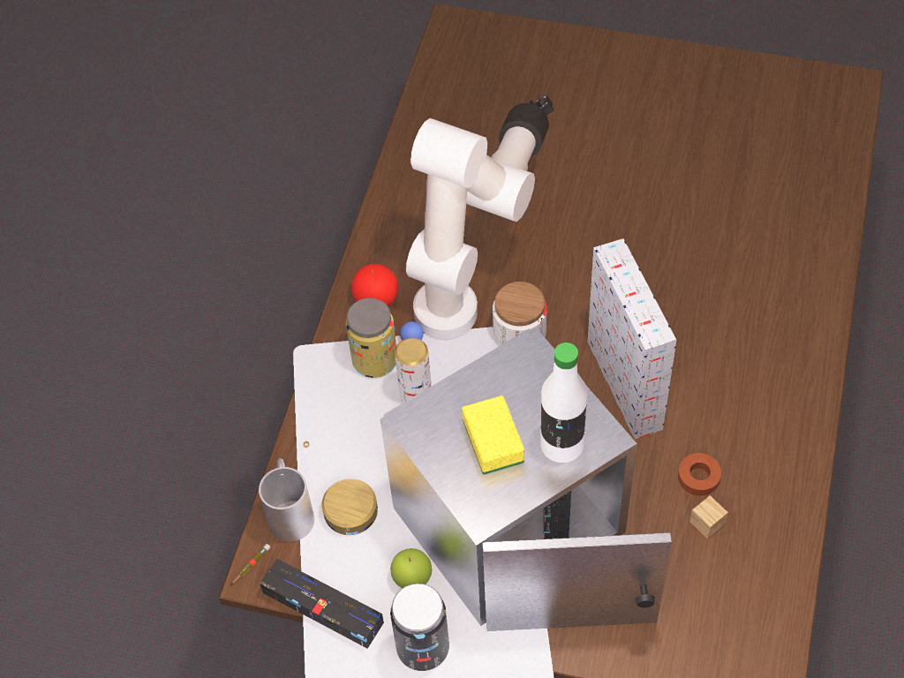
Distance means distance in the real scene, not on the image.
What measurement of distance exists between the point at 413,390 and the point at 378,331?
11.2 cm

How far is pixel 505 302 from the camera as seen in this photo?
8.060ft

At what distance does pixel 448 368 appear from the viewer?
2.50 metres

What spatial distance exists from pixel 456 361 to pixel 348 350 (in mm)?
184

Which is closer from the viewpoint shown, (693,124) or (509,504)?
(509,504)

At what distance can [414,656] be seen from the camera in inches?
84.96

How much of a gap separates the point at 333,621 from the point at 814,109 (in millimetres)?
1323

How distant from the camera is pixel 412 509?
7.371ft

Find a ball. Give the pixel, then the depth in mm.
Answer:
[411,331], 2500 mm

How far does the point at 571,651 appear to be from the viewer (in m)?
2.22

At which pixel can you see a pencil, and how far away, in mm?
[252, 563], 2308 mm

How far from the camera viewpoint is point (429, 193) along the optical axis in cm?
231.9

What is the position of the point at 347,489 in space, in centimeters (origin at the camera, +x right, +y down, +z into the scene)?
(-16.3, 23.4, 234.2)

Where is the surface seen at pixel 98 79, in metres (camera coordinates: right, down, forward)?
(-0.909, -0.666, 3.876)

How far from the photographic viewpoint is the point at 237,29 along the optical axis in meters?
3.96

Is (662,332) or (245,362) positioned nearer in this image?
(662,332)

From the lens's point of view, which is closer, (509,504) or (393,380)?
(509,504)

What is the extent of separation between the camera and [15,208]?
3646 mm

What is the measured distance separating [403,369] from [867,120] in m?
1.04
